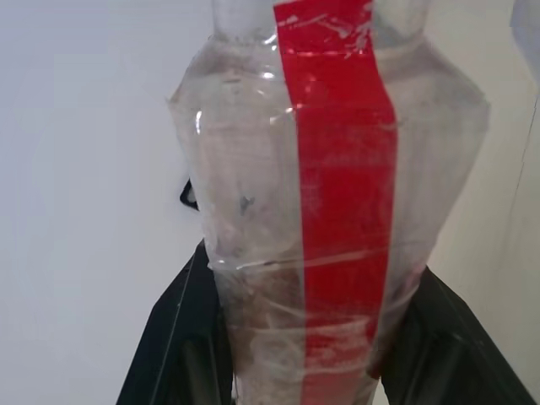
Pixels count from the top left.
The point at (231, 288) is how far from the camera? Measure in centimeters. Roughly is fine.
Answer:
7 cm
How far is the point at (216, 286) from me, looking through this camera? Measure in centimeters. Roughly is fine.
Answer:
7 cm
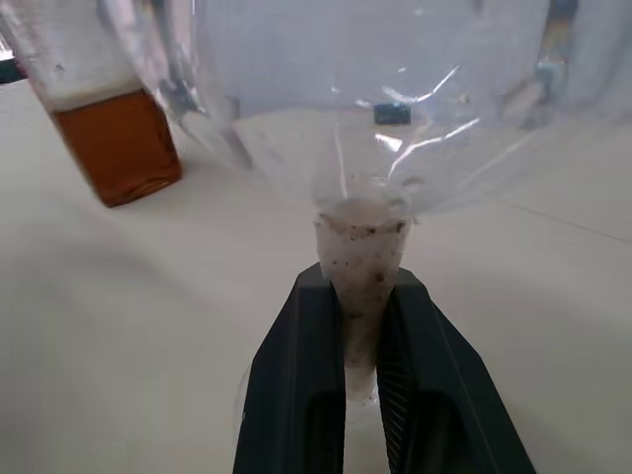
The point at (284, 94) is how far from the camera? Measure in centimeters. Roughly is fine.
Answer:
8 cm
How far is the point at (105, 118) from me, looking through this camera? Measure in centimeters. Roughly is fine.
Answer:
22 cm
